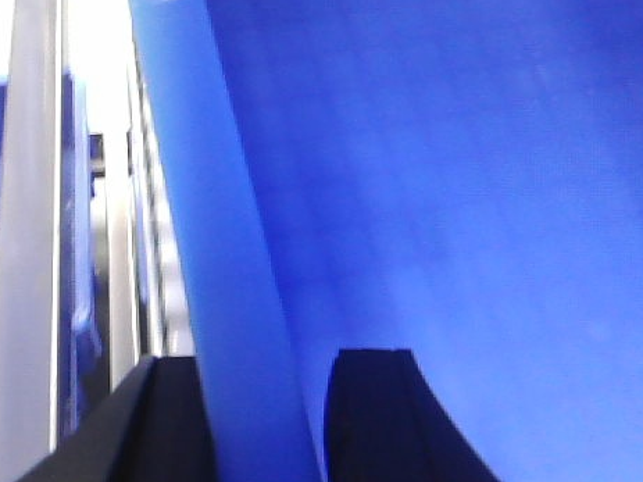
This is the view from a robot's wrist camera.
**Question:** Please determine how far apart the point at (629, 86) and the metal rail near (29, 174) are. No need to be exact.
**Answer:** 340 mm

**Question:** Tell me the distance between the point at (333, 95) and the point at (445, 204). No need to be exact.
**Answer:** 71 mm

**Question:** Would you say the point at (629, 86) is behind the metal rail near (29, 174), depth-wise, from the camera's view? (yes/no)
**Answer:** No

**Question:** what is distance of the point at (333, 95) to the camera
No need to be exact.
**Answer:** 307 mm

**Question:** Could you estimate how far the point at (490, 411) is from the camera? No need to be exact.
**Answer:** 269 mm

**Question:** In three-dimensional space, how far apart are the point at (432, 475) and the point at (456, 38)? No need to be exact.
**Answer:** 275 mm

